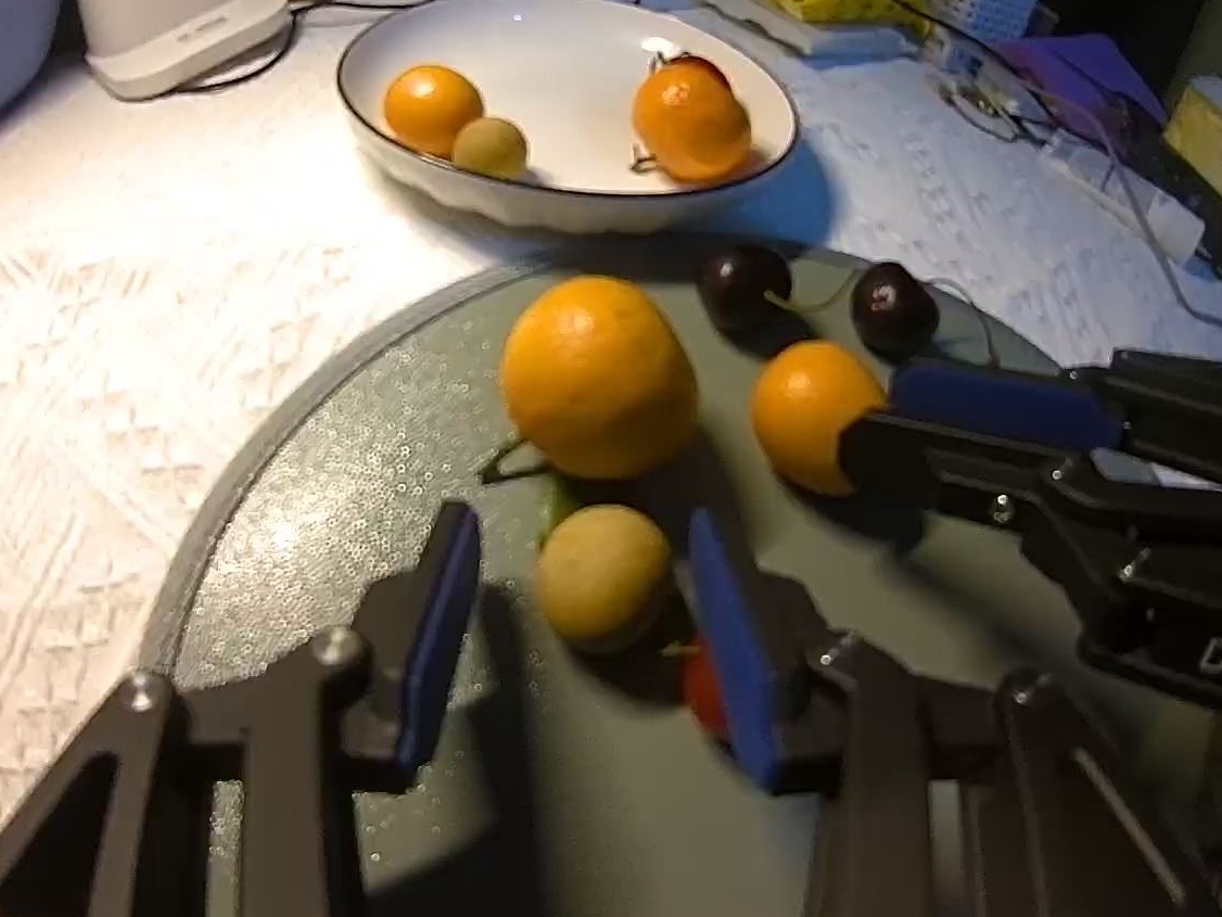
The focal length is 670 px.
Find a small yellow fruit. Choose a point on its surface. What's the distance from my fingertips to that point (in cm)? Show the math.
Where the fingertips would meet: pixel (580, 532), depth ≈ 13.1 cm
Small yellow fruit: pixel (607, 556), depth ≈ 11.5 cm
Ahead = object depth − fingertip depth = 11.5 − 13.1 = -1.6 cm
Right of the fingertips ≈ 0.5 cm
Down from the fingertips ≈ 0.0 cm
Straight-line distance = √(ahead² + right² + down²) = √((-1.6)² + 0.5² + 0.0²) = 1.7 cm
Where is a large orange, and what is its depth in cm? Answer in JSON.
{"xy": [691, 119], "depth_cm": 20.9}
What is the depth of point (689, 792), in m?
0.11
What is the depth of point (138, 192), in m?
0.20
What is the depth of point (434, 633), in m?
0.08
